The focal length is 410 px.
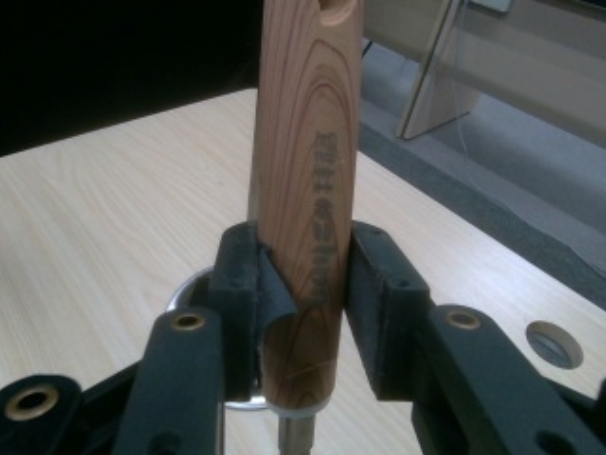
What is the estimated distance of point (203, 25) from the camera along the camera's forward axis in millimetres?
1213

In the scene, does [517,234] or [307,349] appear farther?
[517,234]

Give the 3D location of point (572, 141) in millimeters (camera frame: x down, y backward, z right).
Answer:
(-372, -1878, 1156)

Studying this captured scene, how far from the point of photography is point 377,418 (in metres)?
0.315

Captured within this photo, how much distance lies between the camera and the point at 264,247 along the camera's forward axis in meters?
0.092

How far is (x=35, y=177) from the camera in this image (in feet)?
1.438

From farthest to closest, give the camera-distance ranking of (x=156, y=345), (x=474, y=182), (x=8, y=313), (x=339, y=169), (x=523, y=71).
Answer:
(x=474, y=182), (x=523, y=71), (x=8, y=313), (x=339, y=169), (x=156, y=345)

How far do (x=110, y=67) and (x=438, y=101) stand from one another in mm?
1212

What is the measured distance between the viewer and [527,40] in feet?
4.183

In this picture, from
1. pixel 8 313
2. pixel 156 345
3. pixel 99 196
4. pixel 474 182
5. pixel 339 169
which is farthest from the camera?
pixel 474 182

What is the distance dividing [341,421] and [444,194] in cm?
127.6

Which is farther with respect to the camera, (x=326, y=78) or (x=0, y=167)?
(x=0, y=167)

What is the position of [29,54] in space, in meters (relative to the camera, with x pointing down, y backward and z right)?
(-0.423, -0.937, -0.665)

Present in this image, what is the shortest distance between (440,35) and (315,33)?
5.086 feet

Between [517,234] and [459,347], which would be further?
[517,234]

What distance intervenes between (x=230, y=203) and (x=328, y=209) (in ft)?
1.243

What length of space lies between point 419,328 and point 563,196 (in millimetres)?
1760

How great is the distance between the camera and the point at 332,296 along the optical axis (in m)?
0.093

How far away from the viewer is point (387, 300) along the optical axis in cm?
7.5

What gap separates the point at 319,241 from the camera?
0.293 ft

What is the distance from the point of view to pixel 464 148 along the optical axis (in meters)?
1.708

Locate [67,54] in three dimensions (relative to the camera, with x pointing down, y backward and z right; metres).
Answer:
(-0.446, -0.998, -0.605)

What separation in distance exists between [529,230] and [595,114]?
0.379 meters
